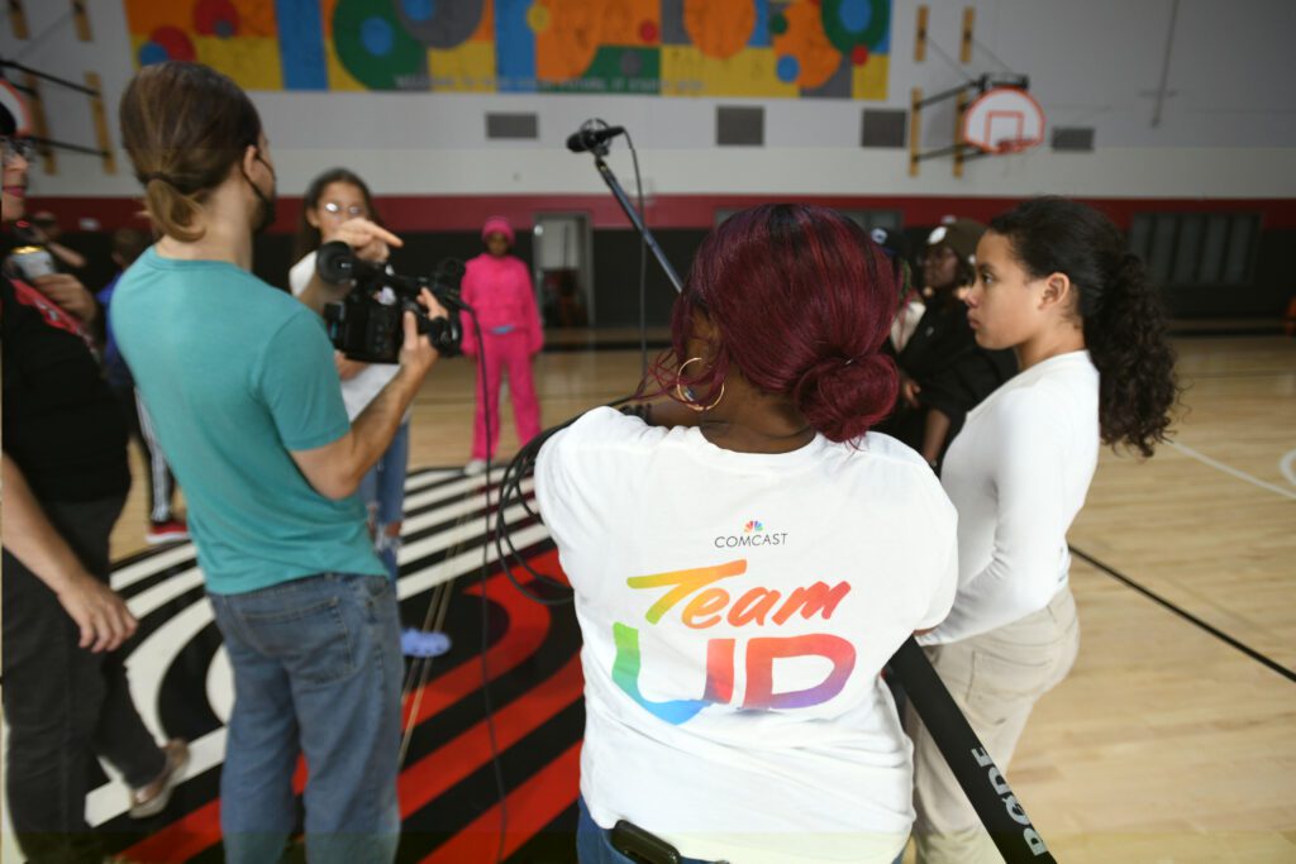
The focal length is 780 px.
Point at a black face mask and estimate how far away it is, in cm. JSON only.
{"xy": [263, 199], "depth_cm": 130.1}
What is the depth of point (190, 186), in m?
1.202
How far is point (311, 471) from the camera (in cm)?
128.9
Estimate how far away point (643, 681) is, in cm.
98.1
